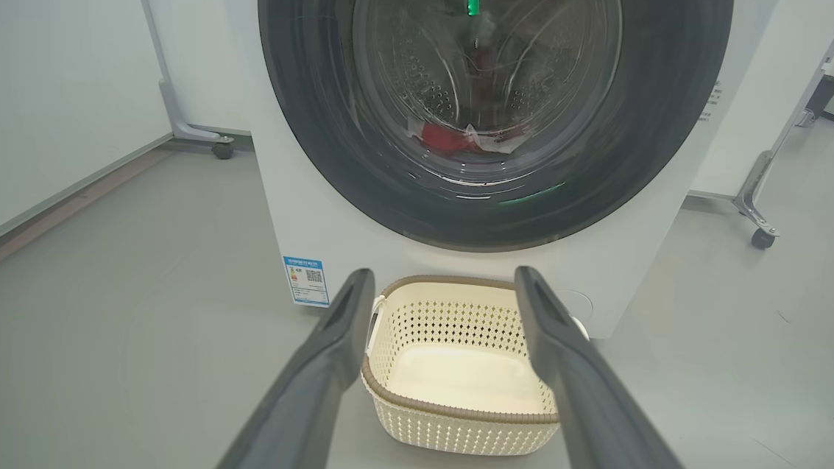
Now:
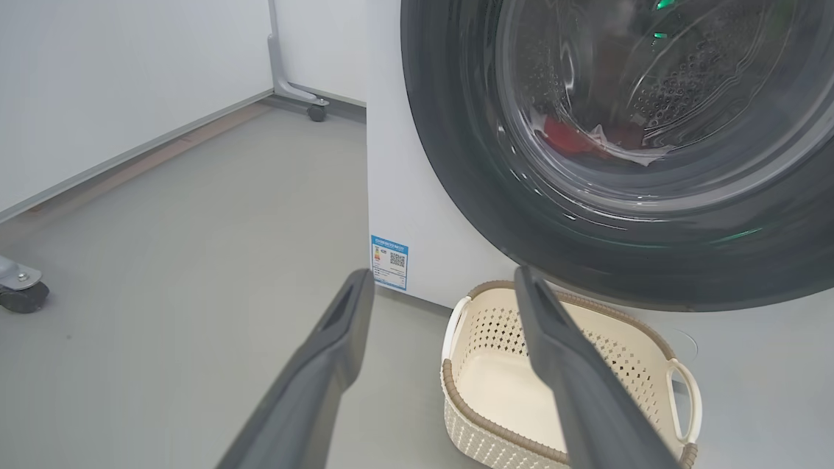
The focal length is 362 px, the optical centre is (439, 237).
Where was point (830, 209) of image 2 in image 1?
[651, 162]
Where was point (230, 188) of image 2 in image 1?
[135, 238]
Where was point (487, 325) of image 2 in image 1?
[409, 320]
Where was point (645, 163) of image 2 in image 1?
[509, 150]
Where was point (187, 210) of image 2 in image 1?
[90, 267]
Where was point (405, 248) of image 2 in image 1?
[318, 263]
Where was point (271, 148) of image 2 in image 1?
[176, 191]
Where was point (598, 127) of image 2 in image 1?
[469, 126]
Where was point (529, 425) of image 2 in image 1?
[461, 404]
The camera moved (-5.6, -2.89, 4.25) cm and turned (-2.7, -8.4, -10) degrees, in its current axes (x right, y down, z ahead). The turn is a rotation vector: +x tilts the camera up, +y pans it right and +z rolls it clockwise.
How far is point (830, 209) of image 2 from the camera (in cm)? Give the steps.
In image 1: (651, 162)
Lens distortion: too large to triangulate
Estimated depth ~ 32.4 cm
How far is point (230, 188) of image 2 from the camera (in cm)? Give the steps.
In image 1: (135, 238)
Lens distortion: too large to triangulate
Estimated depth ~ 72.5 cm
